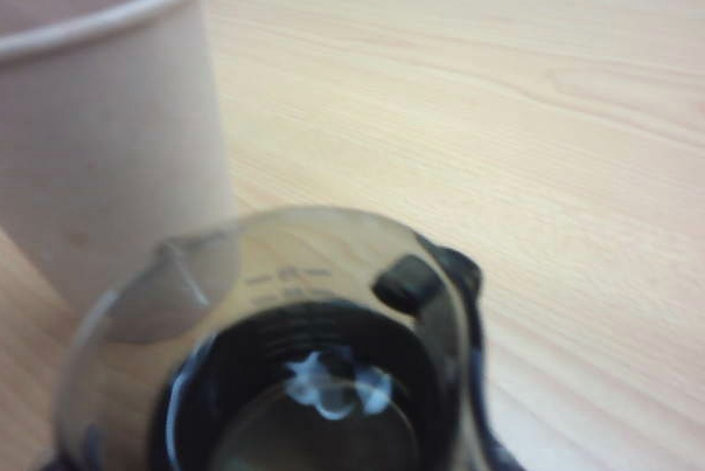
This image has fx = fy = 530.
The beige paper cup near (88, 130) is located 7.2 centimetres from the end effector's fingertips.
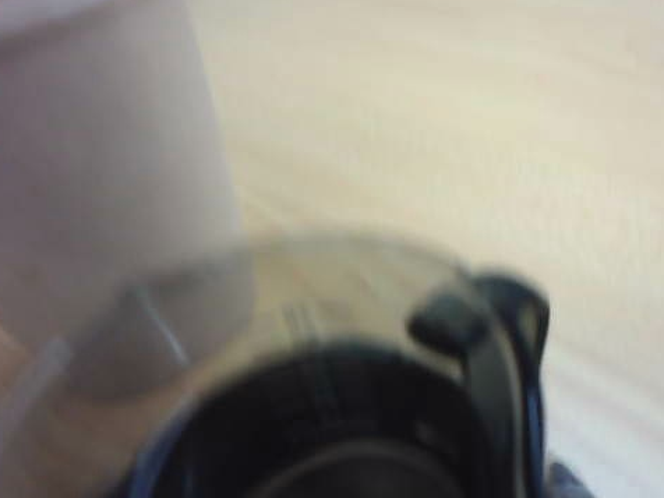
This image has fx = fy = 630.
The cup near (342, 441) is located 4.8 centimetres from the end effector's fingertips.
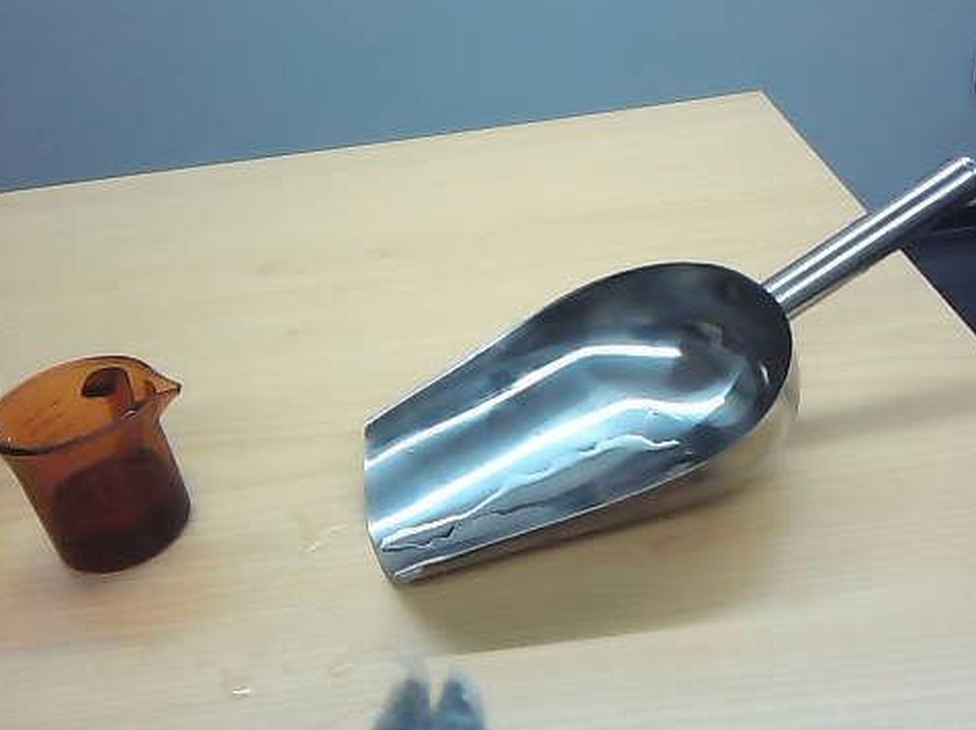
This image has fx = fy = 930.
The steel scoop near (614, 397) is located 26.8 centimetres from the end effector's fingertips.
